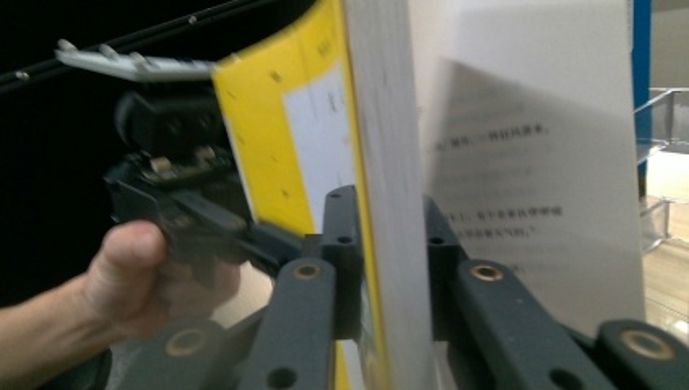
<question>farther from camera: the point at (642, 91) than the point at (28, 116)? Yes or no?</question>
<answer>no</answer>
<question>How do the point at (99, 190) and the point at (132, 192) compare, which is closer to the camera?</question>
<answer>the point at (132, 192)</answer>
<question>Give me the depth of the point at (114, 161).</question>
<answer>approx. 110.4 cm</answer>
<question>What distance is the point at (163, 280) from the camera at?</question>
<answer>approx. 19.9 cm</answer>
